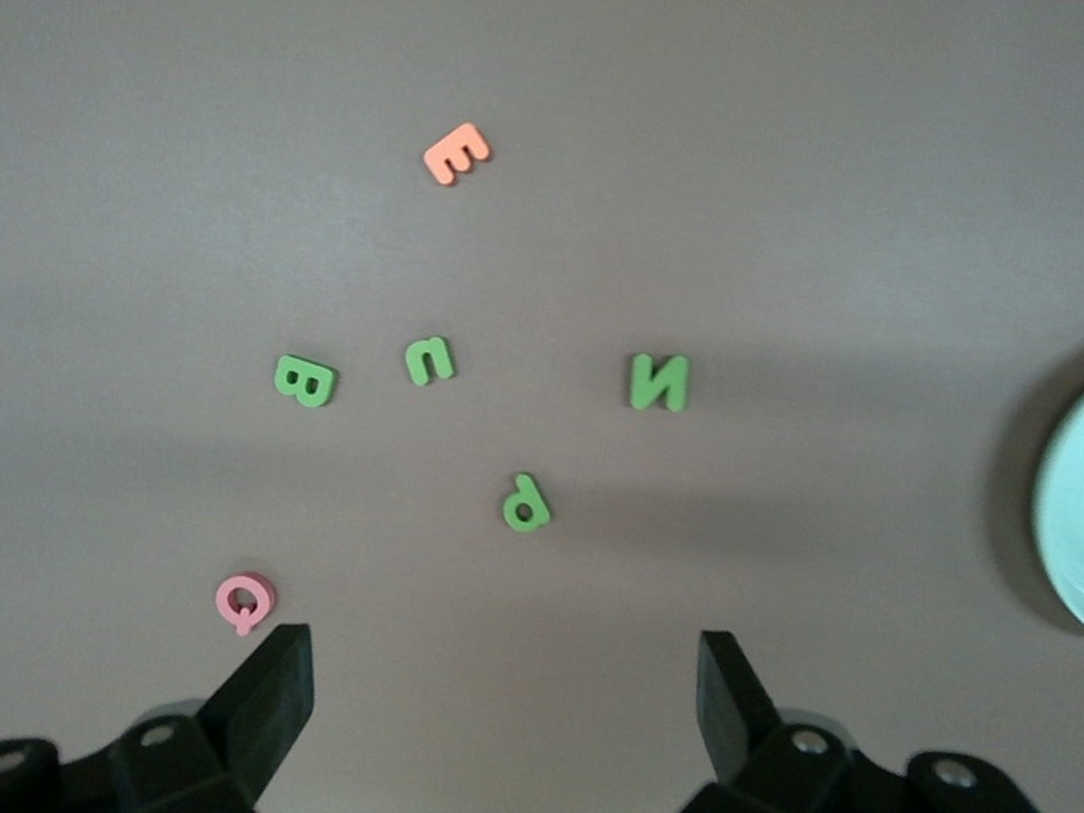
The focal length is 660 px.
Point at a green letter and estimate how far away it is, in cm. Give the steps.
Location: (671, 380)
Endpoints: (632, 381), (686, 384)
Apparent span = √((686 - 632)² + (384 - 381)²) = 54 px
Real span ≈ 3.1 cm
Depth = focal length · real span / apparent span = 660 · 3.1 / 54 = 37.9 cm
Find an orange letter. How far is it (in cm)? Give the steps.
Location: (464, 144)
Endpoints: (431, 172), (482, 136)
Apparent span = √((482 - 431)² + (172 - 136)²) = 62 px
Real span ≈ 3.4 cm
Depth = focal length · real span / apparent span = 660 · 3.4 / 62 = 36.2 cm
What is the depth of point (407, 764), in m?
0.42
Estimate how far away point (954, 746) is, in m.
0.42
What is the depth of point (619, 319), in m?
0.38
